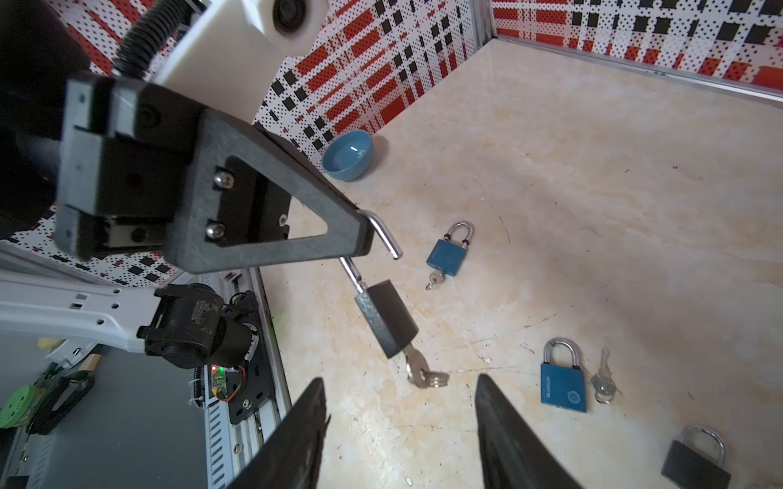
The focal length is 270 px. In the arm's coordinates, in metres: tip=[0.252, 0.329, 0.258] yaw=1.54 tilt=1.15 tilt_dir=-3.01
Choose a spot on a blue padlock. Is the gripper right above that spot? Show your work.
Blue padlock: pixel (447, 255)
Spot straight below the gripper: (479, 438)
Error right in the image: about -0.004 m
Error up in the image: about 0.198 m
Image right, in the arm's axes = (cos(yaw), sin(yaw)) = (cos(1.54), sin(1.54)) = (0.031, 1.000)
Image up, in the arm's axes = (-sin(yaw), cos(yaw)) = (-1.000, 0.031)
Move = error right * image right + error up * image up = -0.004 * (0.031, 1.000) + 0.198 * (-1.000, 0.031) = (-0.198, 0.002) m
New position = tip + move = (0.252, 0.329) + (-0.198, 0.002) = (0.054, 0.331) m
Distance to move = sqrt((-0.198)^2 + 0.002^2) = 0.198 m
Lined up (within 0.02 m)? 0.198 >= 0.02, so no
